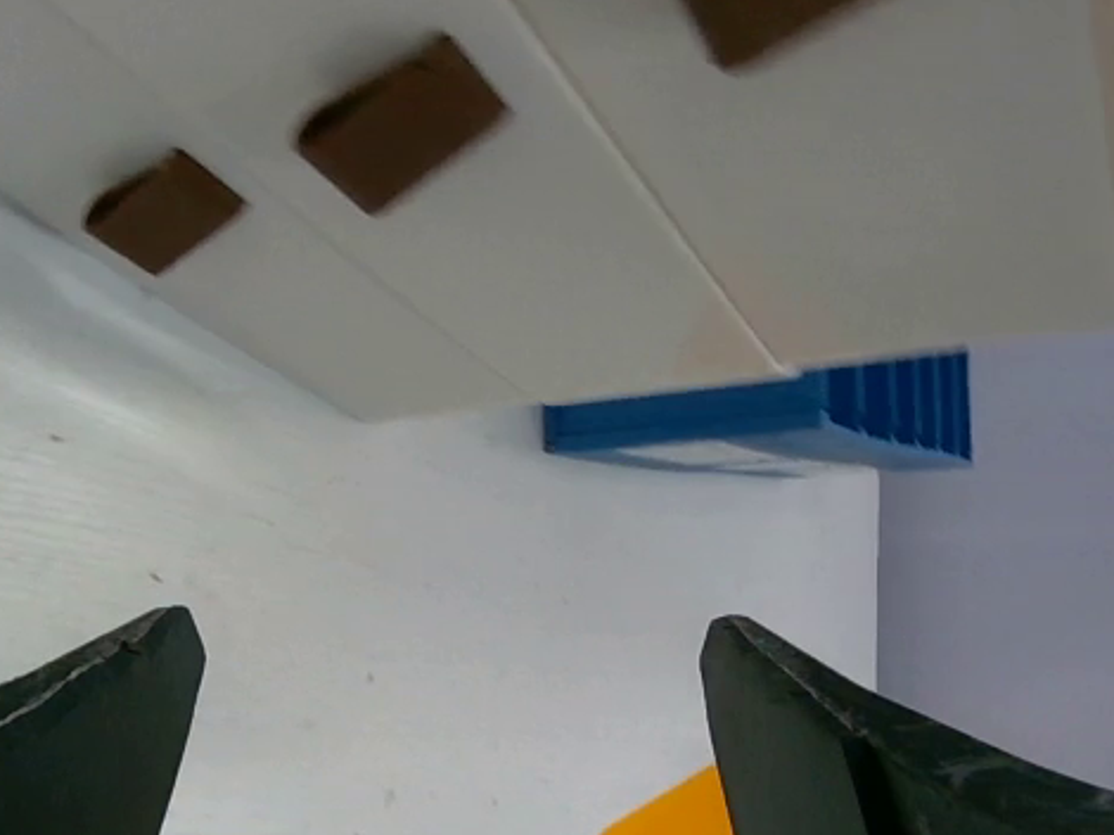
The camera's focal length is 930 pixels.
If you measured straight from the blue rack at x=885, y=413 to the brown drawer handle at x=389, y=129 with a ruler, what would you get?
It's about 13.2 in.
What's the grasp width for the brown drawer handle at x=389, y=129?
It's about 0.8 in across.
